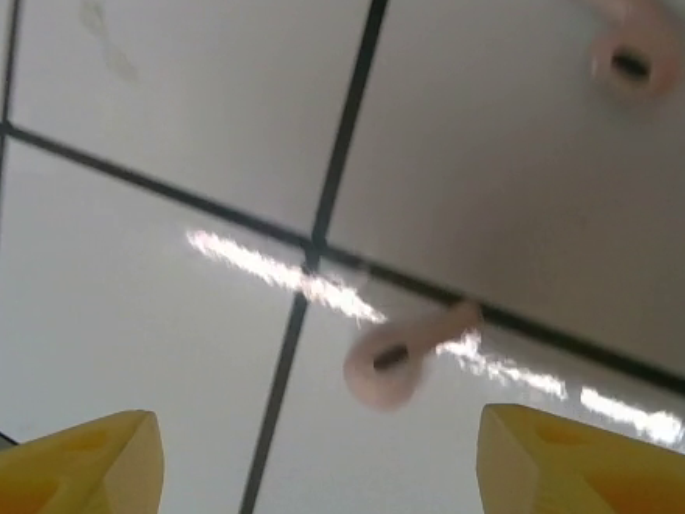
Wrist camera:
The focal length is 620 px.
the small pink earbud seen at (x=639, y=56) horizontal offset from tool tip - right: 5.6 cm
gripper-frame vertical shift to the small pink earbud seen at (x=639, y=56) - up: 4.9 cm
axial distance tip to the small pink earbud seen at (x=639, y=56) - 4.0 cm
